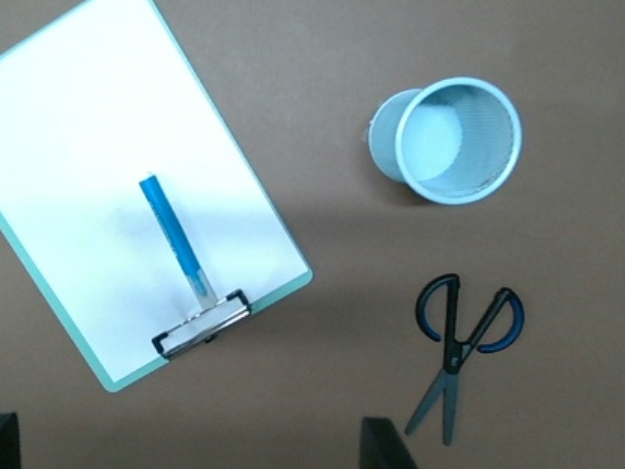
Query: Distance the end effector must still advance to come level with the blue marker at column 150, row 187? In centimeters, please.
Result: 34.6 cm more.
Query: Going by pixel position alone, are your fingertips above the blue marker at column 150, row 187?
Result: No.
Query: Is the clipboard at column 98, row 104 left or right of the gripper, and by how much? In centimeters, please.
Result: Probably 10.4 cm left.
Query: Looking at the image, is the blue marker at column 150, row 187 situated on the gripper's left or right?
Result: Pretty sure it's left.
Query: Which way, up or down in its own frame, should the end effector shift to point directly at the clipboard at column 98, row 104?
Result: Move the gripper up.
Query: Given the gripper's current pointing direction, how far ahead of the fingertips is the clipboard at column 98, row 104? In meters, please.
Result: Roughly 0.361 m ahead of the tips.
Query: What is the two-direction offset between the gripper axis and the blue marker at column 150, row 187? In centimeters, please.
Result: Move 5.7 cm left and 4.9 cm up.
